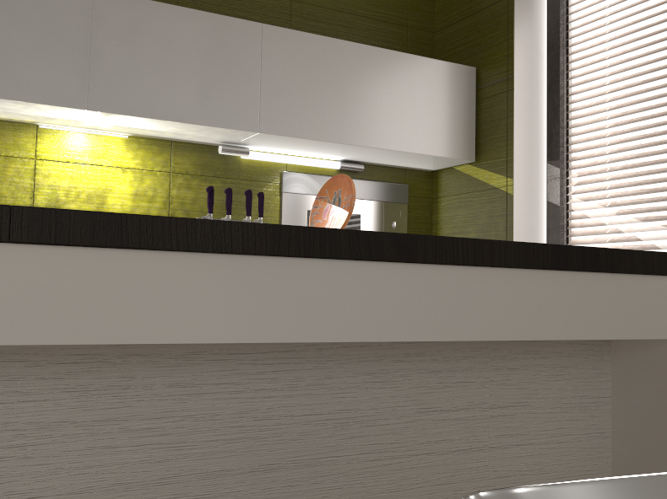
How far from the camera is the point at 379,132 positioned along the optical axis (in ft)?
10.3

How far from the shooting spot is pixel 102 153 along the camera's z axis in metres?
2.89

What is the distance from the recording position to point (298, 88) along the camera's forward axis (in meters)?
2.95

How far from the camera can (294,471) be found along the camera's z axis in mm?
1460

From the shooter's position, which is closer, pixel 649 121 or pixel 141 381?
pixel 141 381

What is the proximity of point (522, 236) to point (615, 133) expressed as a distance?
0.55 metres

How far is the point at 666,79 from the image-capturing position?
36.1 ft

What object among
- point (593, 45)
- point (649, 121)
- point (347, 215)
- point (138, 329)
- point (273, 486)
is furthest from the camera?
point (649, 121)

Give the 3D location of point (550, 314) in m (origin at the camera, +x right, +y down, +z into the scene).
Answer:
(0.44, 0.13, 1.53)

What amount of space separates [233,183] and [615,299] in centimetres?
188

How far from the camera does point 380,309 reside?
52.4 inches

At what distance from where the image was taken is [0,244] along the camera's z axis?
40.4 inches

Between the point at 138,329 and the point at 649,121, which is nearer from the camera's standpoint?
the point at 138,329

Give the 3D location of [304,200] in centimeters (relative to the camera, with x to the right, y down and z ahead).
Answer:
(-13, -22, 330)

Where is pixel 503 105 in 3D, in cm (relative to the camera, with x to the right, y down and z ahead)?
(73, -62, 325)

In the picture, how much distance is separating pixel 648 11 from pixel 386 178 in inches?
367

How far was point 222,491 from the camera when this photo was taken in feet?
4.55

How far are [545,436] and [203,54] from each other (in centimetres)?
181

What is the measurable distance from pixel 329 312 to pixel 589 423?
3.01ft

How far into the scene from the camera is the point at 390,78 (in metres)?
3.16

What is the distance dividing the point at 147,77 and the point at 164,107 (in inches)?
4.6

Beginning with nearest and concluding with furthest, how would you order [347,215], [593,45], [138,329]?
1. [138,329]
2. [347,215]
3. [593,45]

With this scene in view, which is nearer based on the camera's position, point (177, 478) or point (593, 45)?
point (177, 478)
